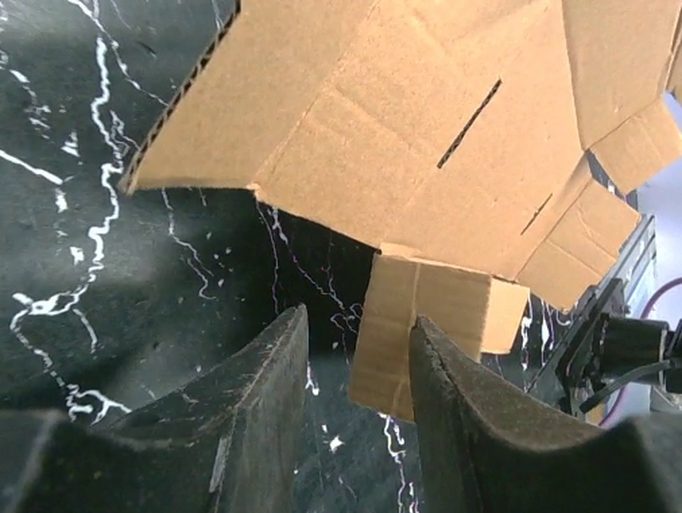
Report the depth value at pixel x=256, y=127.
9.9 cm
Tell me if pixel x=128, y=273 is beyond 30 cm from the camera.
Nope
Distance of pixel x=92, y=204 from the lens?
15.0 cm
